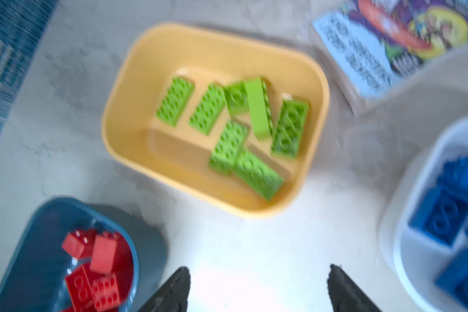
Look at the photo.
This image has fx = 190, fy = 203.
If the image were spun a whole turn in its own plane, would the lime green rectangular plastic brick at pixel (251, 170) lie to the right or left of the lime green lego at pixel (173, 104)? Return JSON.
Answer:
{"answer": "right"}
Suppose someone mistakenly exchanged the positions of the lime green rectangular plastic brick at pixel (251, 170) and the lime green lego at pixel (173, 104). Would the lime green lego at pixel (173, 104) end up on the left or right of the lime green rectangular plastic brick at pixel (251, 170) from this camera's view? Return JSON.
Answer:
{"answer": "right"}
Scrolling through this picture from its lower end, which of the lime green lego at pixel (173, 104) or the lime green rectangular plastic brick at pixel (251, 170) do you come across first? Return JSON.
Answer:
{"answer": "the lime green rectangular plastic brick"}
